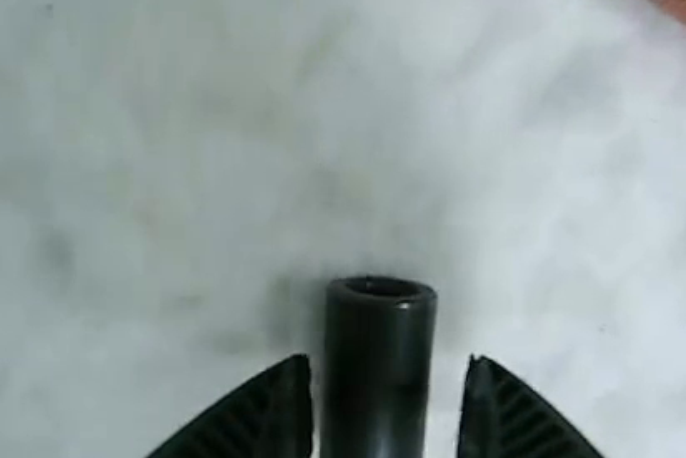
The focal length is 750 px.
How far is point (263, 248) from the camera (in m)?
0.119
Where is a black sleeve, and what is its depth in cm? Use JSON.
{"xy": [380, 390], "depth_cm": 11.5}
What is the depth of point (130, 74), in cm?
11.2
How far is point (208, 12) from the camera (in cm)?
11.1
